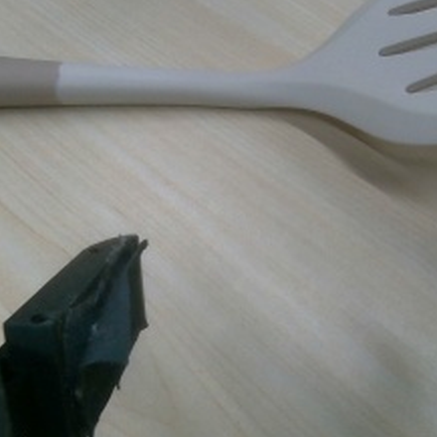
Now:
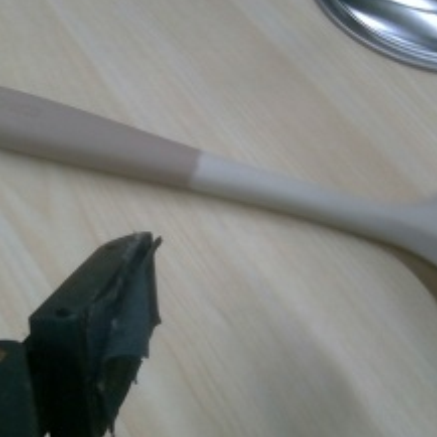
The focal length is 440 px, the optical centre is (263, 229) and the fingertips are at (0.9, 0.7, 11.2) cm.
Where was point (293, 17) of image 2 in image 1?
out of view
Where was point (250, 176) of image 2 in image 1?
[118, 76]
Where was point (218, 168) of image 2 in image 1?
[82, 75]
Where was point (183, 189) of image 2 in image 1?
[53, 106]
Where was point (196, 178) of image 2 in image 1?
[62, 91]
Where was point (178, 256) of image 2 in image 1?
[67, 174]
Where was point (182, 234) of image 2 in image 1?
[64, 150]
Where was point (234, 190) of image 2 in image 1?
[105, 94]
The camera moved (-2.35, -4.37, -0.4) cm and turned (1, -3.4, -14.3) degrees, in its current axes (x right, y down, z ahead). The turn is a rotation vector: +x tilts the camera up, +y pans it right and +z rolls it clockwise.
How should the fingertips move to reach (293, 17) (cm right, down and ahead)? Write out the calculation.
Match in image 1: out of view, so can't triangulate
Depth: about 22.4 cm
Right of the camera = (x - centre x) * depth / focal length = (293 - 263) * 22.4 / 440 = 1.5 cm
Down from the camera = (y - centre y) * depth / focal length = (17 - 229) * 22.4 / 440 = -10.8 cm
From the fingertips = (right, down, depth) - fingertips = (1.5, -10.8, 22.4) - (0.9, 0.7, 11.2) = (0.6, -11.5, 11.2) cm
Between the fingers? no
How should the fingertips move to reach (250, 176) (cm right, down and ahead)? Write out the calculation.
Match in image 1: (118, 76)
Lens distortion: small
Without the rotation = (118, 76) rotated by (-1, 3.4, 14.3) degrees = (187, 60)
Shift in y = 60 - 176 = -116 px
Pixels from centre = 60 - 229 = -169 px
Depth = (focal length * move down - pixels from centre * move ahead) / shift = (440 * (-4.37) - (-169) * (-0.4)) / (-116) = (-1922.8 - 67.6) / (-116) = -1990.4 / (-116) = 17.2 cm
Right of the camera = (x - centre x) * depth / focal length = (250 - 263) * 17.2 / 440 = -0.5 cm
Down from the camera = (y - centre y) * depth / focal length = (176 - 229) * 17.2 / 440 = -2.1 cm
From the fingertips = (right, down, depth) - fingertips = (-0.5, -2.1, 17.2) - (0.9, 0.7, 11.2) = (-1.4, -2.8, 6.0) cm
Between the fingers? no
